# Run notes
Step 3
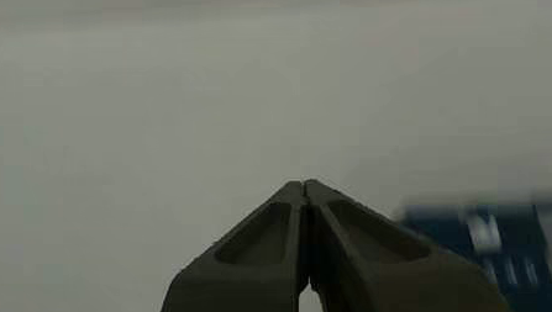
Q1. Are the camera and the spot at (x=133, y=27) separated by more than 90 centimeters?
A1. no

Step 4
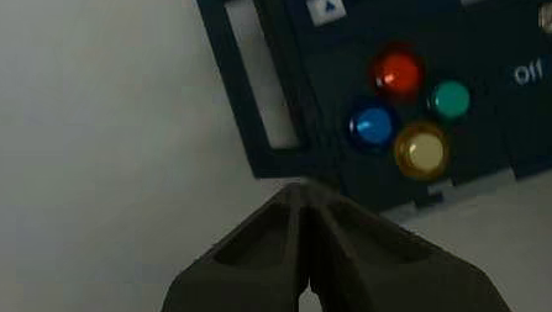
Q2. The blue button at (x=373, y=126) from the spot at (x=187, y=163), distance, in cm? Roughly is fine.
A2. 15

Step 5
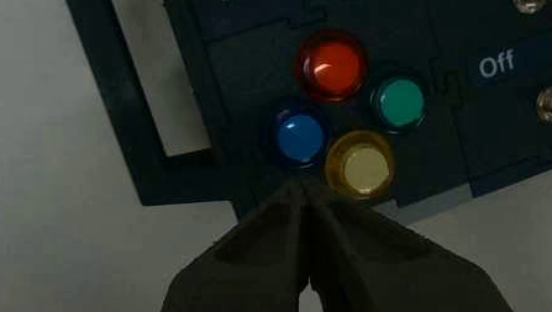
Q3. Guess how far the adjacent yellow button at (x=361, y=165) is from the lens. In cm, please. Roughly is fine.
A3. 24

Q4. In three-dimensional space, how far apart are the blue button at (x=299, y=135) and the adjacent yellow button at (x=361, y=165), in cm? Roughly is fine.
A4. 3

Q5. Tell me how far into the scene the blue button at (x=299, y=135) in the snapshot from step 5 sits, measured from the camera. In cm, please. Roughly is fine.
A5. 23

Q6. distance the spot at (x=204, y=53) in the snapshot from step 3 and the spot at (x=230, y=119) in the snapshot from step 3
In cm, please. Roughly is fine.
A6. 8

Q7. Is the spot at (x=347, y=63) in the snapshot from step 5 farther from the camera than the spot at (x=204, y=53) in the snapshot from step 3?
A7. no

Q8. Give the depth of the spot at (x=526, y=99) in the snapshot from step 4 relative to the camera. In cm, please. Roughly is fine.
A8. 32

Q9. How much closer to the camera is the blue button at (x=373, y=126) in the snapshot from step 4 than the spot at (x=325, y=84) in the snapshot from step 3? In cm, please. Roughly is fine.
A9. 21

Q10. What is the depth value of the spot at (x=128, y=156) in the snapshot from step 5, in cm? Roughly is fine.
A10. 23

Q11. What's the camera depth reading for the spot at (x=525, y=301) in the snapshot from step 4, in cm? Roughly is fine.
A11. 42

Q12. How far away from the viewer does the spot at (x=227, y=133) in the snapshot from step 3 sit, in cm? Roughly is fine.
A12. 51

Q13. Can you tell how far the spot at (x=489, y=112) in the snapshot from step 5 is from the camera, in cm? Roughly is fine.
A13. 25

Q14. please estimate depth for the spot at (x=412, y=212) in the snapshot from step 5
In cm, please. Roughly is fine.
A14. 26

